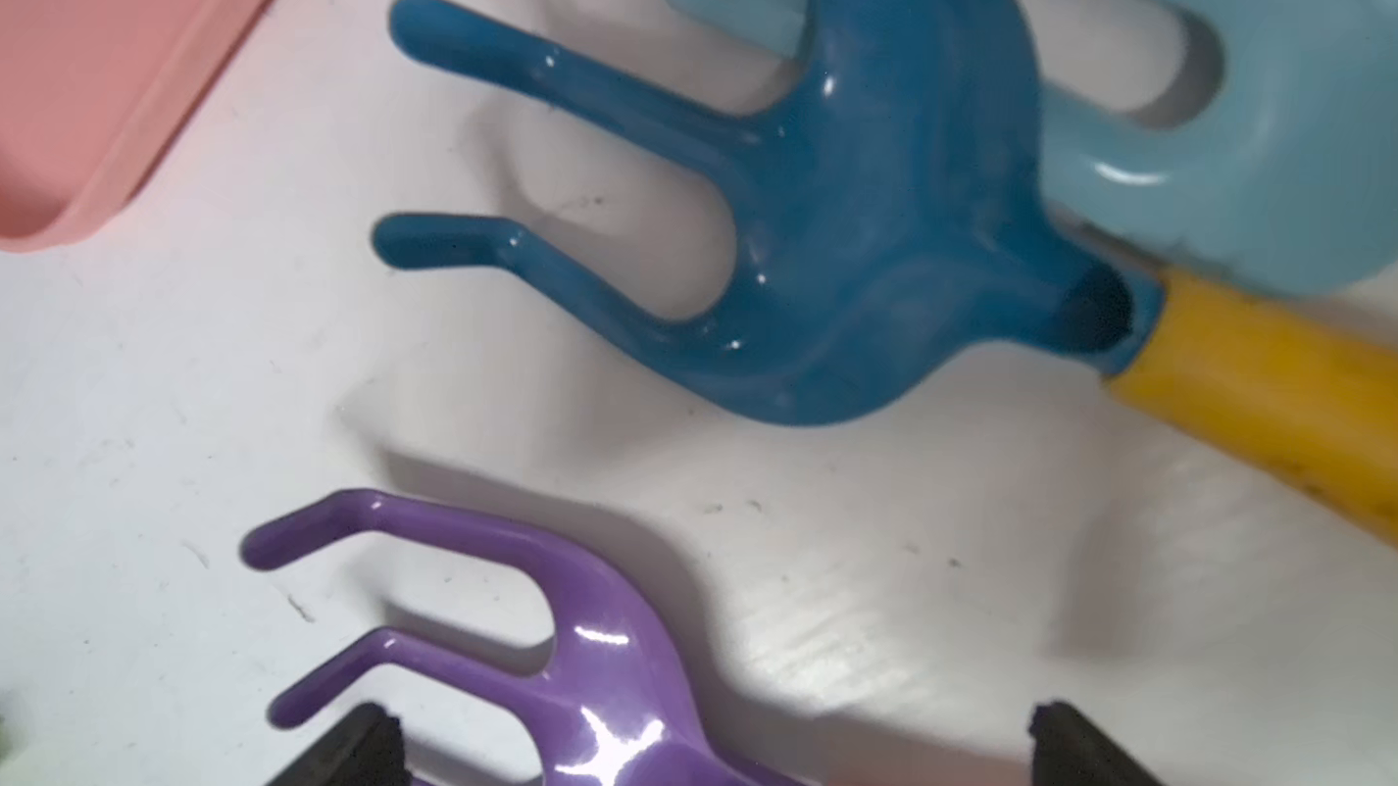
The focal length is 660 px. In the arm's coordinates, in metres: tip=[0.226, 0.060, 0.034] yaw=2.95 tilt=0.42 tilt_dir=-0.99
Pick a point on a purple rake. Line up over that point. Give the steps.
Purple rake: pixel (607, 757)
Spot straight below the gripper: (755, 627)
Error right in the picture ≈ -0.028 m
Error up in the picture ≈ -0.028 m
Picture right, in the arm's axes = (cos(yaw), sin(yaw)) = (cos(2.95), sin(2.95)) = (-0.982, 0.190)
Picture up, in the arm's axes = (-sin(yaw), cos(yaw)) = (-0.190, -0.982)
Move = error right * picture right + error up * picture up = -0.028 * (-0.982, 0.190) + (-0.028) * (-0.190, -0.982) = (0.033, 0.022) m
Target = tip + move = (0.226, 0.060) + (0.033, 0.022) = (0.259, 0.082) m
Distance to move = sqrt(0.033^2 + 0.022^2) = 0.040 m
Lined up already (within 0.02 m)? 0.040 >= 0.02, so no
